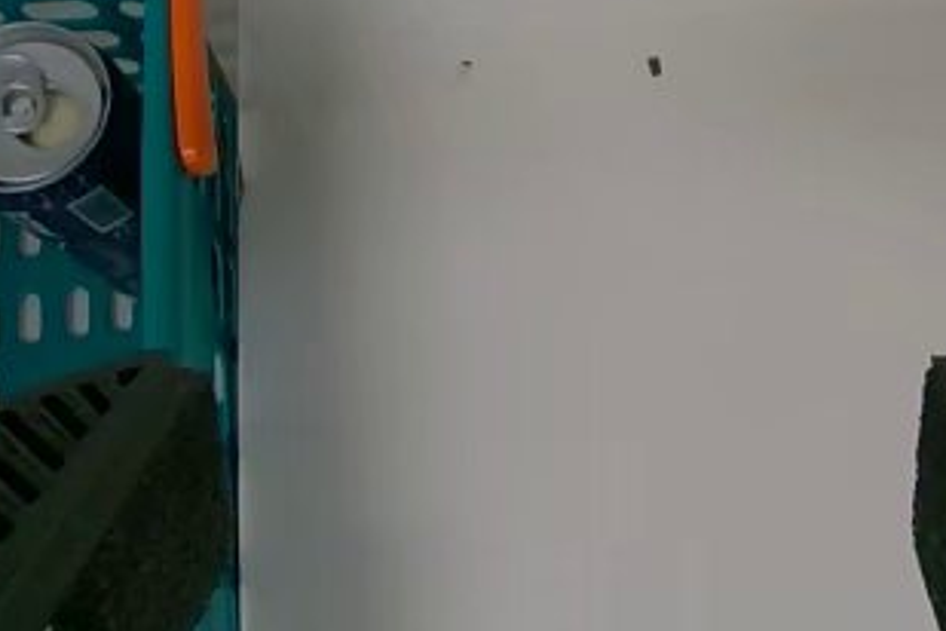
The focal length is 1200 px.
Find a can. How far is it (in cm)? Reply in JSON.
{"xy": [29, 111], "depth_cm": 34.8}
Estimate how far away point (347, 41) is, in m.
0.371
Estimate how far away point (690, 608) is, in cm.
32.6
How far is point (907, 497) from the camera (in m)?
0.335
